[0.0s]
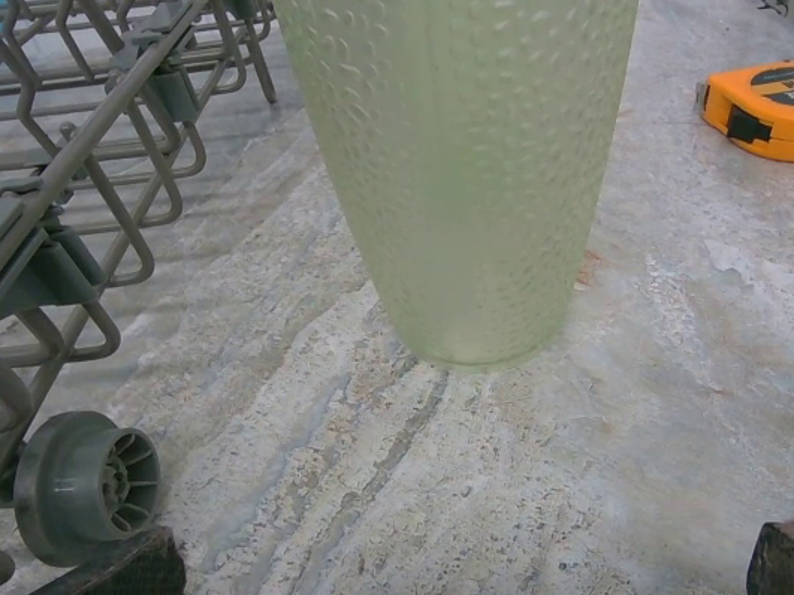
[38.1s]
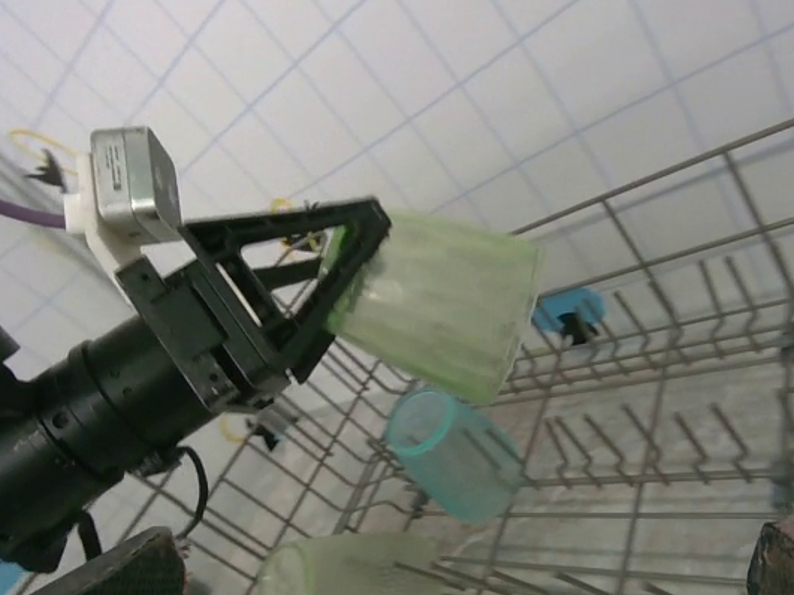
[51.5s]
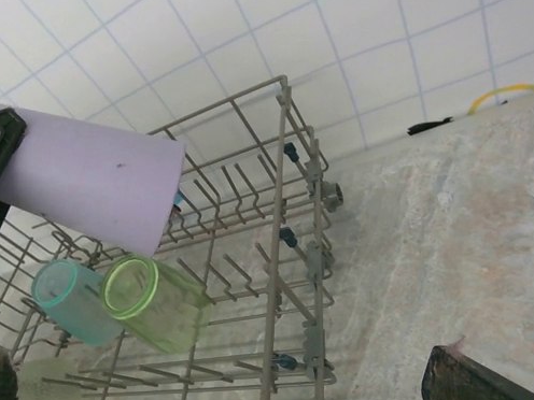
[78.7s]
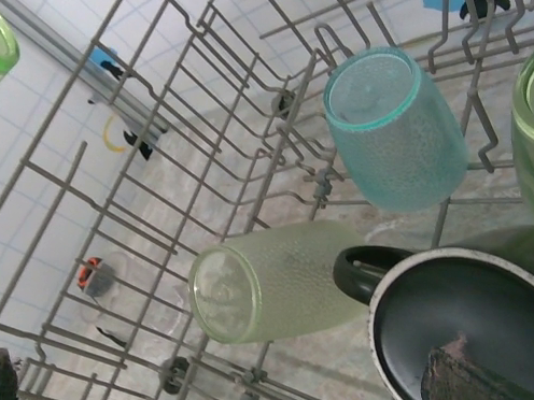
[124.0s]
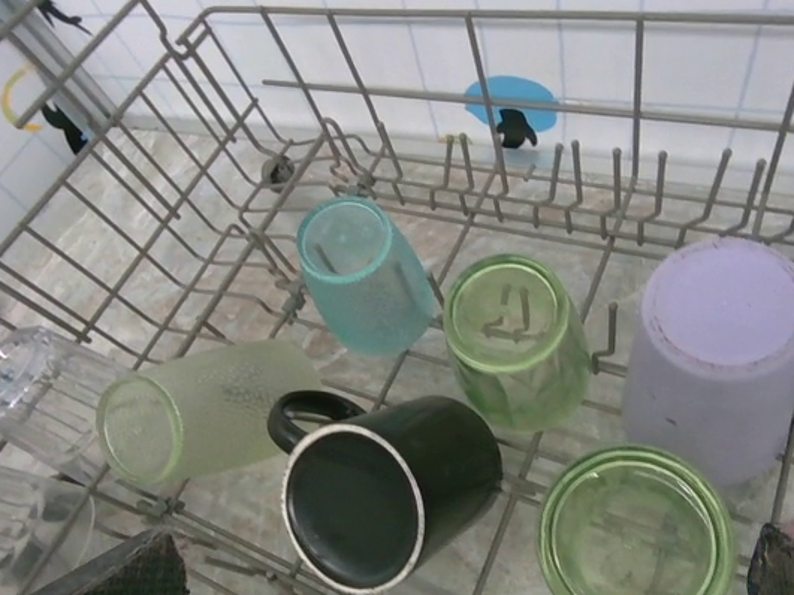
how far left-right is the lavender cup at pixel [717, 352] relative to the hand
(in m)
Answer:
0.092 m right.
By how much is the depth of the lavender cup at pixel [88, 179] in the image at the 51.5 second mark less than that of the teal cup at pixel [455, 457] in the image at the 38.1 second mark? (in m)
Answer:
0.144 m.
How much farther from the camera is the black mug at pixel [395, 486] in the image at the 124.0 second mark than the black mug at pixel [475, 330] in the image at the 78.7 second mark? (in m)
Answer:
0.104 m.
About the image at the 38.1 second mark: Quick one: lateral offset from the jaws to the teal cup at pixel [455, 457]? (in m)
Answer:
0.004 m left.
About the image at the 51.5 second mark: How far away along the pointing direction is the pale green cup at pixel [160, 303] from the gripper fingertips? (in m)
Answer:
0.238 m.
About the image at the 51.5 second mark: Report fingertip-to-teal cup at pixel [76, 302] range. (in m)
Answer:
0.373 m.
